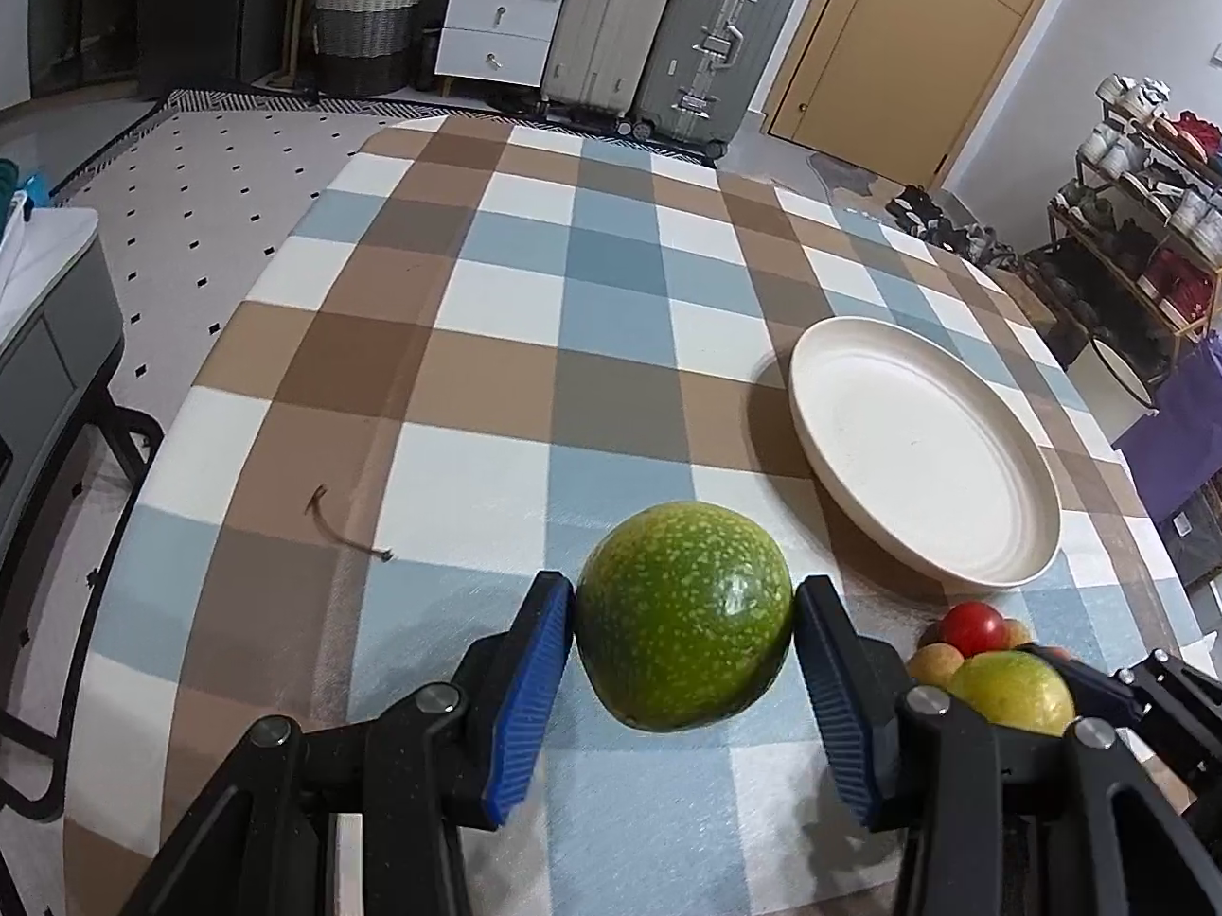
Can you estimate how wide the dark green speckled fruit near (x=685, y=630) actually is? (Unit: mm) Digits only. 43
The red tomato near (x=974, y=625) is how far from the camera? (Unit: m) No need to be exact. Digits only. 0.23
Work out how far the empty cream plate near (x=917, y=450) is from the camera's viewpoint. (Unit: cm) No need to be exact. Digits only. 33
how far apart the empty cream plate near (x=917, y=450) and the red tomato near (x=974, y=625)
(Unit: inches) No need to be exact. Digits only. 5
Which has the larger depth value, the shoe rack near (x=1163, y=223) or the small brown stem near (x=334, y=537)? shoe rack
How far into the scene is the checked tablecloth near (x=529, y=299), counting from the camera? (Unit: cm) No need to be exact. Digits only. 31
